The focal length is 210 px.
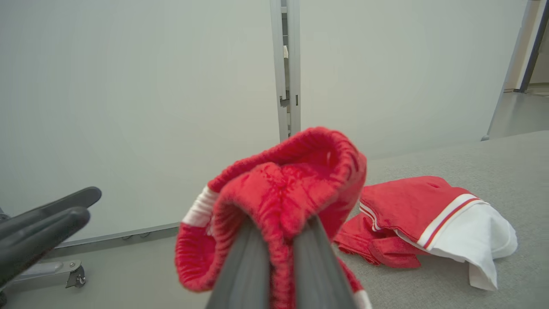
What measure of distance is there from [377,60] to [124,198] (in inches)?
38.86

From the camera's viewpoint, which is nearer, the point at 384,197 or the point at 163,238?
the point at 384,197

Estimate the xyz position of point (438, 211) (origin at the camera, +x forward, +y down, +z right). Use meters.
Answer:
(0.258, 0.072, 0.205)

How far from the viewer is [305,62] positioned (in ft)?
2.21

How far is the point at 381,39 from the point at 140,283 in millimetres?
1112

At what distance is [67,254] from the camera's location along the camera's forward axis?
76.8cm

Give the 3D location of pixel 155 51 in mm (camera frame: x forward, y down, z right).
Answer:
(580, -285, -330)

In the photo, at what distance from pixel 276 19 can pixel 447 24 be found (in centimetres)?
60.9

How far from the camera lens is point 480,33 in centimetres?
74.7

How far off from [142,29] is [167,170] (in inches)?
16.51

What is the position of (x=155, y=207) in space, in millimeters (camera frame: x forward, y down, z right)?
(752, 193, -424)

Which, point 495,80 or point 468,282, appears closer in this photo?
point 468,282

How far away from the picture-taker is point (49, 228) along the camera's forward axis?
0.326ft

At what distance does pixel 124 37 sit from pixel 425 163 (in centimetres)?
84.3

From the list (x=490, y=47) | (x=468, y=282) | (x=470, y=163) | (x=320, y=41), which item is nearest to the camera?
(x=468, y=282)

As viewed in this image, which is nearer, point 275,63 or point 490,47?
point 275,63

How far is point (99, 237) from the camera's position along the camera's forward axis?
75.0 cm

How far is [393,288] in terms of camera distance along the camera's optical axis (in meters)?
0.25

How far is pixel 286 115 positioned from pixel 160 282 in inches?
26.72

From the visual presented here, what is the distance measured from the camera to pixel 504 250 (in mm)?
253

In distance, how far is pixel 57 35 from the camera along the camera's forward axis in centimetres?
51.0

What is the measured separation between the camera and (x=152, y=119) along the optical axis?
64.4 cm

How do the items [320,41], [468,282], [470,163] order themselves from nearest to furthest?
[468,282] → [470,163] → [320,41]
